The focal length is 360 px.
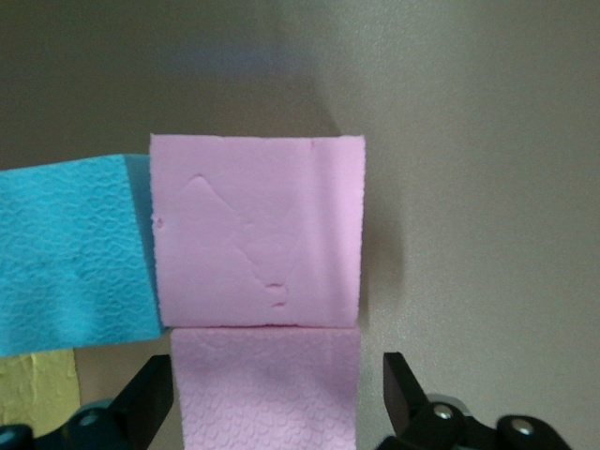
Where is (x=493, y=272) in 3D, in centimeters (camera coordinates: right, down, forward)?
(9.2, 2.2, 17.3)

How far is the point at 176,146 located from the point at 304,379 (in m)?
0.083

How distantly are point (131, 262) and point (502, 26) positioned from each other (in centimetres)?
17.6

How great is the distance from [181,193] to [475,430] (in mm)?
109

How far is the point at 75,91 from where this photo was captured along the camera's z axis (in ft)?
0.537

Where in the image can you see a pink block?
(265, 386)

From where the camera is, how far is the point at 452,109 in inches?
6.37

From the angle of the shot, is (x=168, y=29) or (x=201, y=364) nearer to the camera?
(x=201, y=364)

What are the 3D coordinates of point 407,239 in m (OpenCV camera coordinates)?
(0.050, 0.006, 0.171)

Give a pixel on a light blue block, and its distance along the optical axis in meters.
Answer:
(70, 254), 0.111 meters

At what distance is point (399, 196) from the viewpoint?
0.168 metres

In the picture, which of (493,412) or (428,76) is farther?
(493,412)

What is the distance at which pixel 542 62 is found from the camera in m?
0.158

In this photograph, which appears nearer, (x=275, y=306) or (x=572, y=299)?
(x=275, y=306)

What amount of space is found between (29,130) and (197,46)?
0.289 ft

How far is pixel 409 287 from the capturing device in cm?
17.5

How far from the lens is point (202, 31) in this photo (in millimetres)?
159

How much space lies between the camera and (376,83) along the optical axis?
16.1 cm

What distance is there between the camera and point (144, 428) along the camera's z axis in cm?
12.2
